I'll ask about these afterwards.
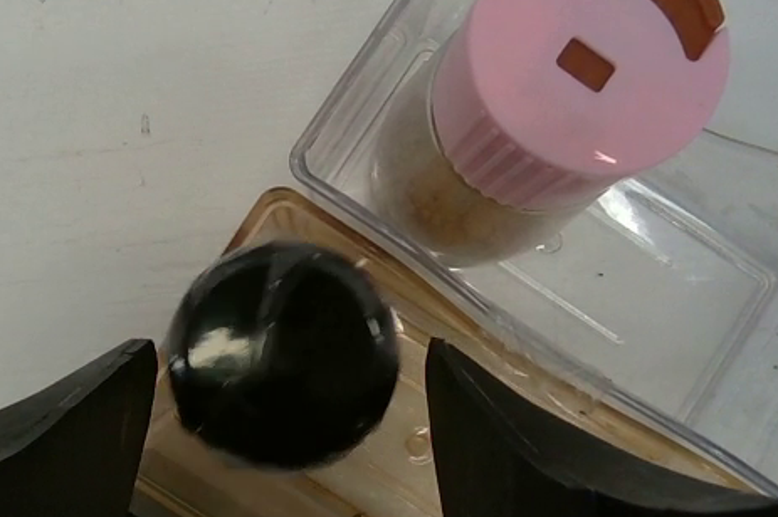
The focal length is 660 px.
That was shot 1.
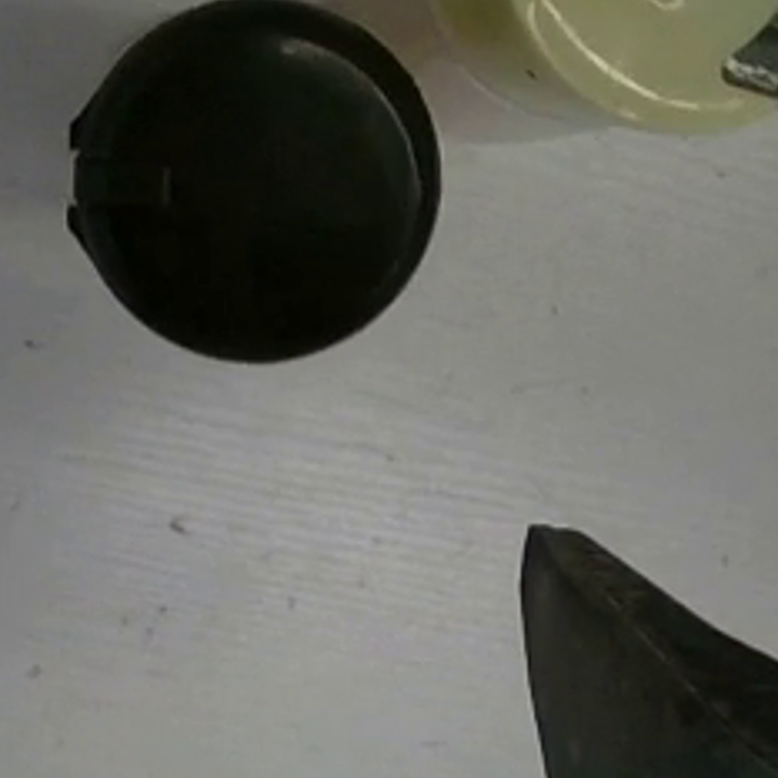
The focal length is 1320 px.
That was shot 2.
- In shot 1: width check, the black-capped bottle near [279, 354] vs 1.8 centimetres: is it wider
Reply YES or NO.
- YES
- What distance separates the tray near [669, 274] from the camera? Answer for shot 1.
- ~22.4 centimetres
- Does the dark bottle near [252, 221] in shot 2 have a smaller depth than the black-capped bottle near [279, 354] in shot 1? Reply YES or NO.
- NO
